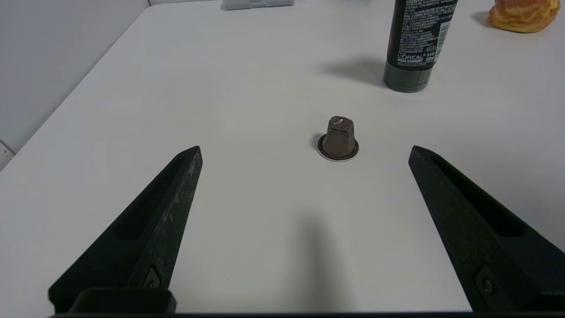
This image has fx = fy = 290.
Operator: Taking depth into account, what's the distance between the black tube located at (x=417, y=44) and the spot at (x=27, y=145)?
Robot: It's about 47 cm.
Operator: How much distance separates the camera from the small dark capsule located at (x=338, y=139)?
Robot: Somewhere near 28 cm.
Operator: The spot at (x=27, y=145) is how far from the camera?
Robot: 34 cm or so.
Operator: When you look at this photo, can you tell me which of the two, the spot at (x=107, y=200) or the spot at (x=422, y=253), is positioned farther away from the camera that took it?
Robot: I think the spot at (x=107, y=200).
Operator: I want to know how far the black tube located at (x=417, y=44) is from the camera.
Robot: Its depth is about 31 cm.
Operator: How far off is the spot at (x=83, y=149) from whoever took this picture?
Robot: I'd estimate 32 cm.
